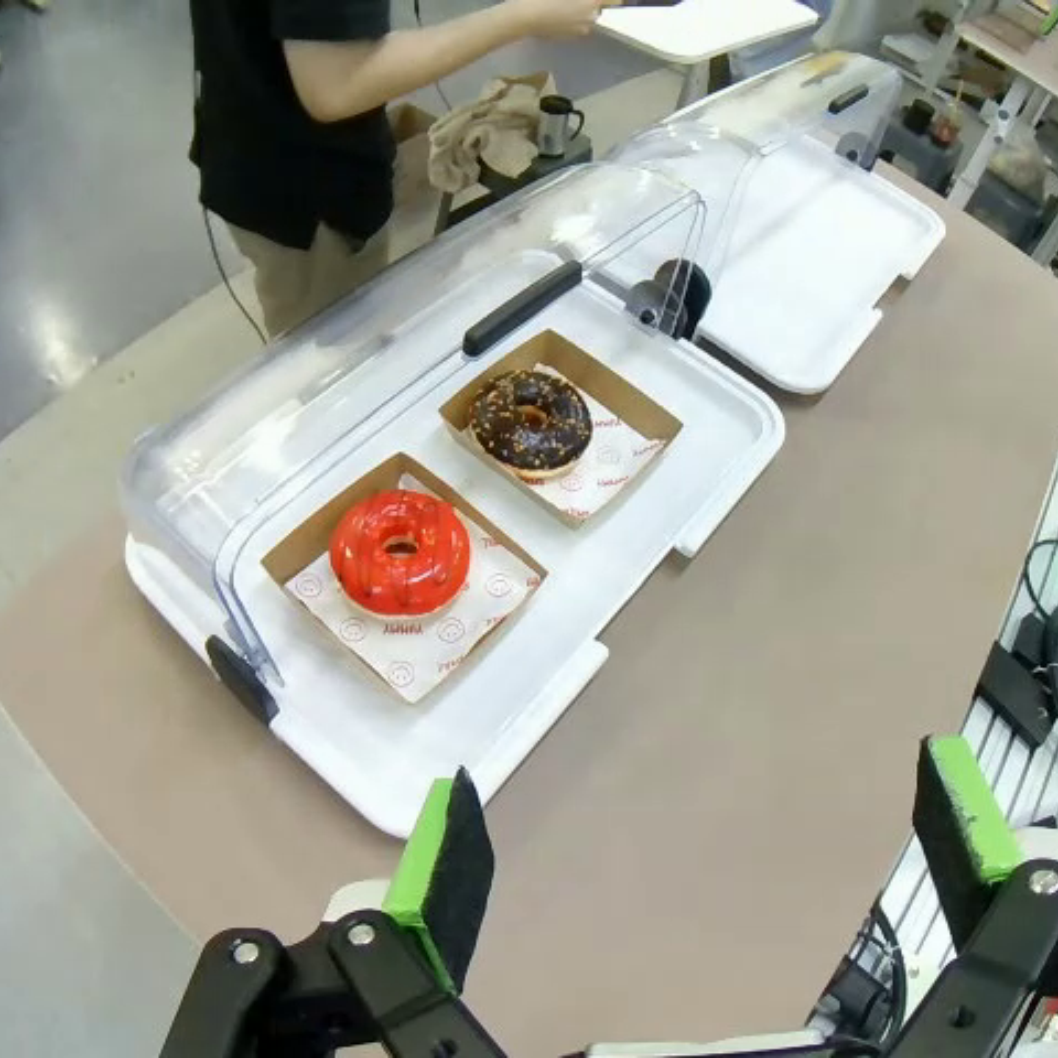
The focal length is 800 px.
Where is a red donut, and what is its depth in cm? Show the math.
Location: (400, 549)
Edge pixels: (343, 583), (461, 524)
Apparent span = sqrt((461 - 343)^2 + (583 - 524)^2) = 132 px
Physical span: about 8.7 cm
Depth = focal length * physical span / apparent span = 800 * 8.7 / 132 = 52.7 cm
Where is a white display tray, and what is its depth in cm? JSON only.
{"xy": [375, 748], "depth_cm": 45.9}
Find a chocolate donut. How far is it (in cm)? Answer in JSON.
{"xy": [532, 424], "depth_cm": 59.3}
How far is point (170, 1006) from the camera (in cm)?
101.7
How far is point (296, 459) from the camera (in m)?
0.361
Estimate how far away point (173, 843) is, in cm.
40.5
